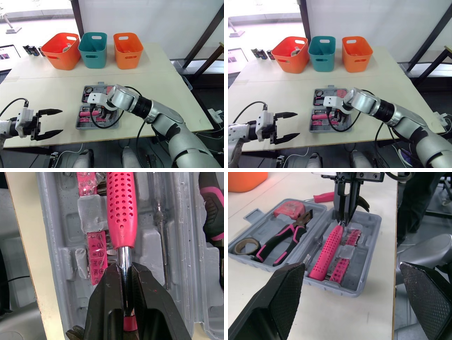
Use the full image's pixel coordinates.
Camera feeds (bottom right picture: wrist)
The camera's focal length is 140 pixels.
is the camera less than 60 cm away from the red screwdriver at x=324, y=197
yep
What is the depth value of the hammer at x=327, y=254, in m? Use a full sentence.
The depth of the hammer at x=327, y=254 is 0.219 m.
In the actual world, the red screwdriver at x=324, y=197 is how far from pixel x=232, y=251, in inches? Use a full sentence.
Measured in 3D, the distance from the red screwdriver at x=324, y=197 to pixel x=232, y=251 is 9.8 in.
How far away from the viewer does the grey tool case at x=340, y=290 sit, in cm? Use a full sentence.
Looking through the camera, the grey tool case at x=340, y=290 is about 18.5 cm away.
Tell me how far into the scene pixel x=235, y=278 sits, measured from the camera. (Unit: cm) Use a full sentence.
From the lens, pixel x=235, y=278 is about 20.8 cm away.
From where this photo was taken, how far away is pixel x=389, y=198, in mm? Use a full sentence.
Pixel x=389, y=198 is at a depth of 397 mm.
